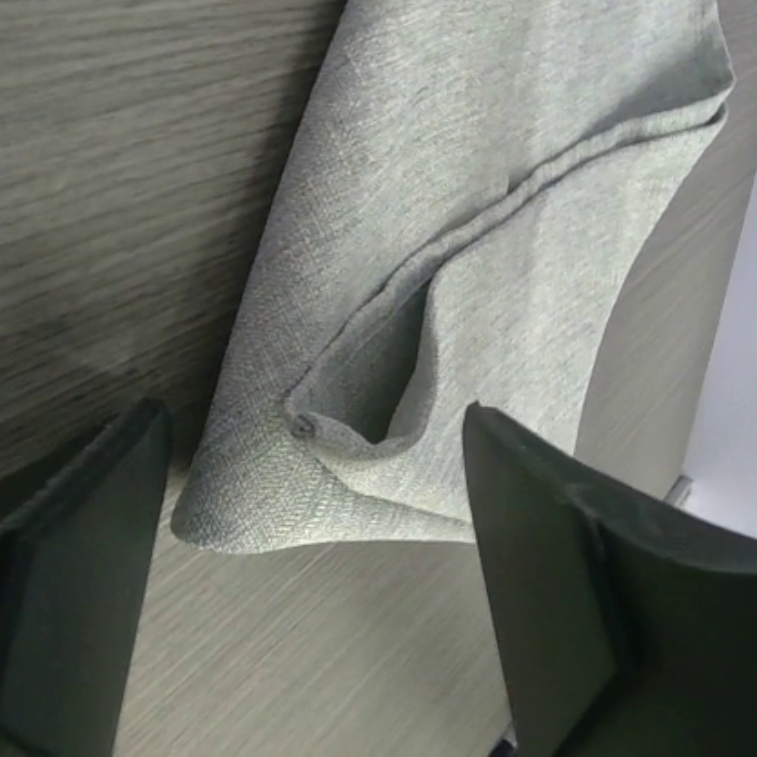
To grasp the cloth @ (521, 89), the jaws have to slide right.
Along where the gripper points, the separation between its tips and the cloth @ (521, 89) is 0.12 m.
